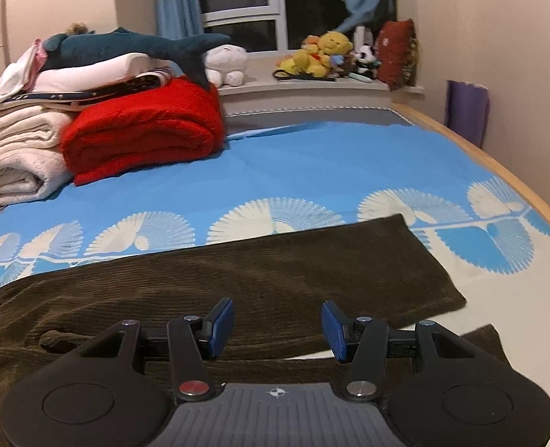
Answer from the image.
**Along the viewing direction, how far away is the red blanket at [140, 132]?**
The depth of the red blanket at [140, 132] is 30.1 inches.

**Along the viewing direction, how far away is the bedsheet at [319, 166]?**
The depth of the bedsheet at [319, 166] is 29.7 inches.

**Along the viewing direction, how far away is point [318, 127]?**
The depth of point [318, 127] is 40.2 inches.

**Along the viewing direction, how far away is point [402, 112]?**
The depth of point [402, 112] is 46.6 inches.

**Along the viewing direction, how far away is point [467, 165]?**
The depth of point [467, 165] is 27.3 inches.

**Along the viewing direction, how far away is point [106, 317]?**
The depth of point [106, 317] is 14.6 inches.

